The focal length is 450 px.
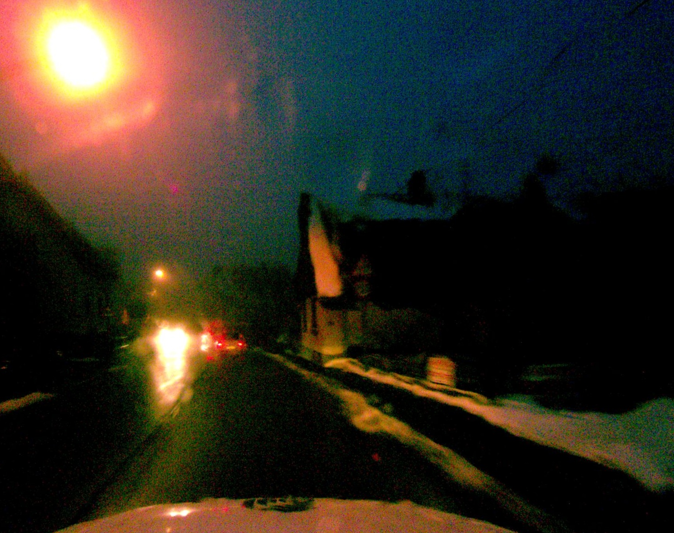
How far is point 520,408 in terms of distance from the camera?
7142 mm

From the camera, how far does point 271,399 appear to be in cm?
924

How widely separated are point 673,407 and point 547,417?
8.57 ft

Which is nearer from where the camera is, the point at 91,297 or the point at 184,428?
the point at 184,428

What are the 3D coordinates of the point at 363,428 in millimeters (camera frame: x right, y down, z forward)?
(396, 2470, 6788)

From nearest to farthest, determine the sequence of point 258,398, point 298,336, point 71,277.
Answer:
point 258,398 < point 71,277 < point 298,336

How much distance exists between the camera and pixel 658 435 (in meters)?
6.49

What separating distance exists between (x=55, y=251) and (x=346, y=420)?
20650mm

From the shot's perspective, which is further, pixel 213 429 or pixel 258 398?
pixel 258 398

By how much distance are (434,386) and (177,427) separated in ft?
16.8

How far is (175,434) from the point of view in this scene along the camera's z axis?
20.4 feet

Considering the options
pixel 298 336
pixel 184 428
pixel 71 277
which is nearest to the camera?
pixel 184 428

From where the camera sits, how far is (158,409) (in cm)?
806

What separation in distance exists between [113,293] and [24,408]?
1424 centimetres

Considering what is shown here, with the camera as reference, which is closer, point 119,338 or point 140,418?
point 140,418

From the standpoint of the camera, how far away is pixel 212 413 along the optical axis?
770cm

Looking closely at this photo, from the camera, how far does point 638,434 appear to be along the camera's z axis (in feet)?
21.3

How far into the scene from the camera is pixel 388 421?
668 centimetres

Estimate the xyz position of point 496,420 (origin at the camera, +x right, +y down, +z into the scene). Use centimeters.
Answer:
(231, 225, 678)

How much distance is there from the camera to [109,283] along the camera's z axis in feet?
71.6

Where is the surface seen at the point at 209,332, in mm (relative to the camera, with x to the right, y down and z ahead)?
(-11272, 5671, 37859)

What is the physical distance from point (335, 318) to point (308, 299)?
402 cm

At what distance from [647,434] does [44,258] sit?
24.1 meters
